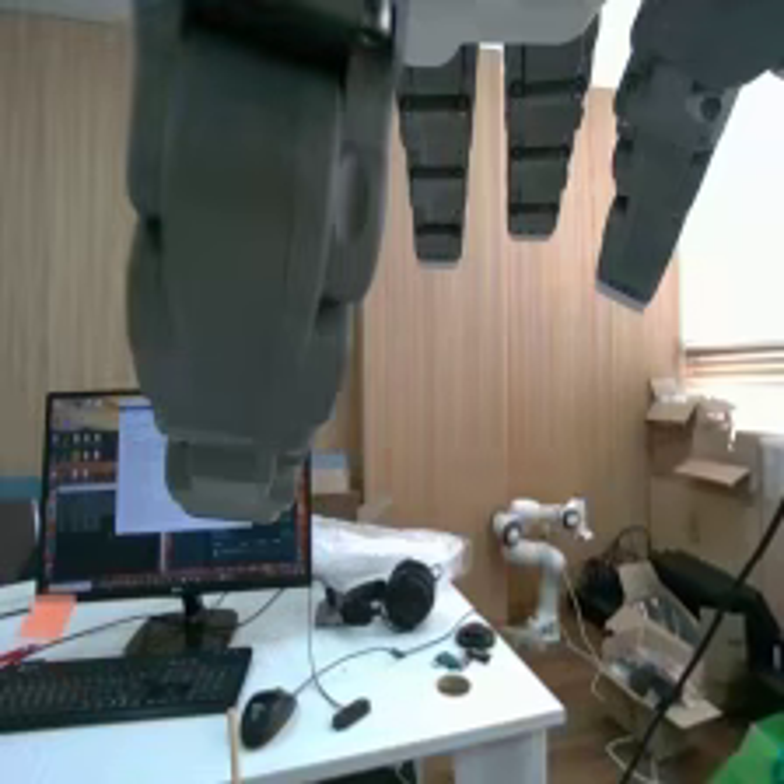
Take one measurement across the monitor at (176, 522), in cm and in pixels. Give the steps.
True span ≈ 53.0 cm
Opposite edges: (45, 518), (311, 527)
Apparent span = √((311 - 45)² + (527 - 518)²) = 266 px
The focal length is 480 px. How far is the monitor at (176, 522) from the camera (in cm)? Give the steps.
Depth = focal length × true span / apparent span = 480 × 53.0 / 266 = 95.6 cm
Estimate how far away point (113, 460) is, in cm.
98.4
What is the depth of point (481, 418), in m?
2.738
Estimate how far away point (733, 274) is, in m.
2.903
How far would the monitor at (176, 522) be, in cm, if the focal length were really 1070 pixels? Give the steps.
Depth = focal length × true span / apparent span = 1070 × 53.0 / 266 = 213.2 cm
